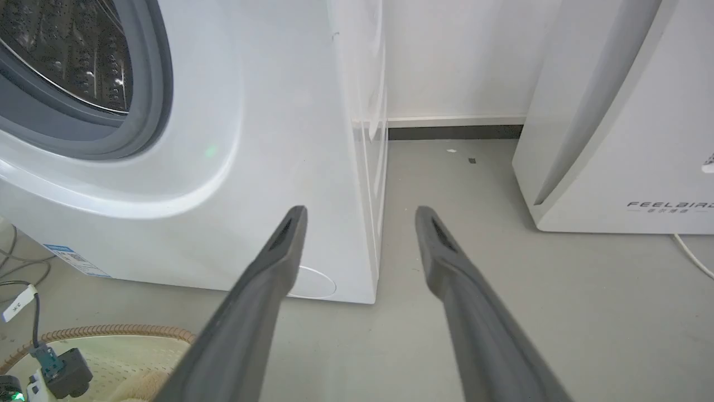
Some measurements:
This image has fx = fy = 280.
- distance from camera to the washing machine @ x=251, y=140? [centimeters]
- Approximately 23.3 cm
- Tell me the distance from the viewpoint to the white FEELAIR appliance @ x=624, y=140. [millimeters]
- Approximately 353 mm
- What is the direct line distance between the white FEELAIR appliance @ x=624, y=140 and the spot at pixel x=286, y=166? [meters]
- Approximately 0.437 m
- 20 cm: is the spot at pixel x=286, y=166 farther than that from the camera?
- Yes
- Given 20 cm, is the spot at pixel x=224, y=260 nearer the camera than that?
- No
